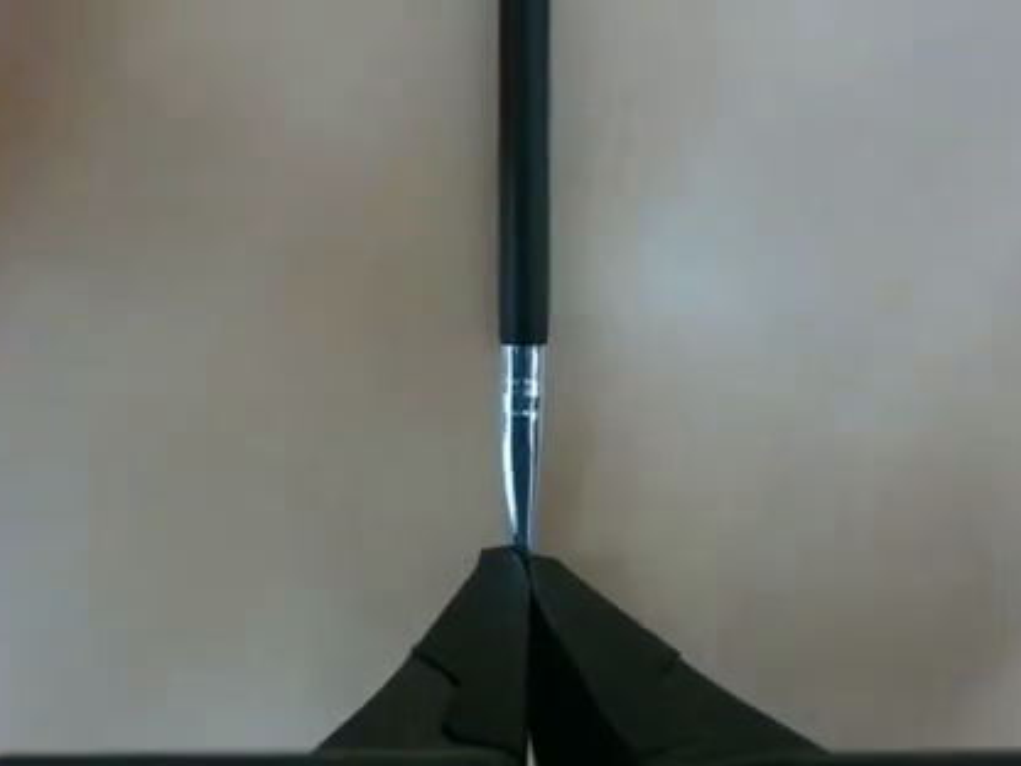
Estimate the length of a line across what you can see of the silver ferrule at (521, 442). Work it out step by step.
Actual size ≈ 2.6 cm
Opposite edges: (518, 548), (524, 347)
Size in the image = √((524 − 518)² + (548 − 347)²) = 201 px
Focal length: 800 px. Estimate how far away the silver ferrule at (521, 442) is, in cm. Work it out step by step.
Depth = focal length × actual size ÷ size in the image = 800 × 2.6 ÷ 201 = 10.3 cm
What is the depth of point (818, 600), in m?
0.11
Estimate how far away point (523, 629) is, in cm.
8.2
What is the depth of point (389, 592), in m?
0.11
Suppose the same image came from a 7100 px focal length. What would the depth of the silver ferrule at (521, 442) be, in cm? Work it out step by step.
Depth = focal length × actual size ÷ size in the image = 7100 × 2.6 ÷ 201 = 91.8 cm
